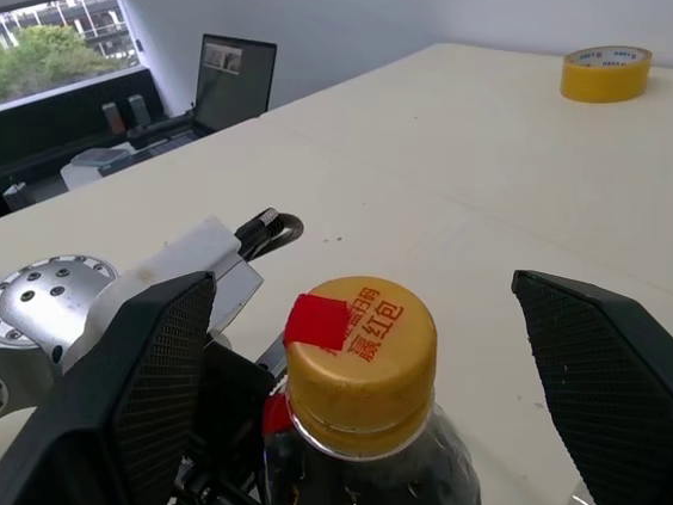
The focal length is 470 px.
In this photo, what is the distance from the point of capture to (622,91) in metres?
0.515

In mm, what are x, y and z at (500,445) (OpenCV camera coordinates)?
(80, 95, 234)

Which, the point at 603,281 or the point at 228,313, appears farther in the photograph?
the point at 603,281

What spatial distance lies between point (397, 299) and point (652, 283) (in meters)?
0.282

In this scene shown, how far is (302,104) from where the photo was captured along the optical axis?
2.250 ft

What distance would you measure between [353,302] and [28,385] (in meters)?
0.176

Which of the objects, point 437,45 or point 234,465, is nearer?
point 234,465

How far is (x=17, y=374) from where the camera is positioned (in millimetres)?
190

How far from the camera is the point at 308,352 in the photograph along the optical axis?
8.5cm

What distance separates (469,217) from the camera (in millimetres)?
393

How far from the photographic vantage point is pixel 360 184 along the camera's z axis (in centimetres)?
46.4

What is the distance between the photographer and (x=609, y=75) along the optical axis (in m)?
0.509

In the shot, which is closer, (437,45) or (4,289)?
(4,289)

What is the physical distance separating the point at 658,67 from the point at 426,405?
0.661 metres

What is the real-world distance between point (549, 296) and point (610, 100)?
53.2 cm

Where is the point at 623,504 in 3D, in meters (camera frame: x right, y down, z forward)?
(0.042, 0.037, 0.072)

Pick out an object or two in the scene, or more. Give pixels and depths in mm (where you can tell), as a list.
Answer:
- bottle (364, 433): 86 mm
- yellow cap (360, 342): 85 mm
- laptop (235, 80)

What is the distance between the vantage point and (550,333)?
0.091m
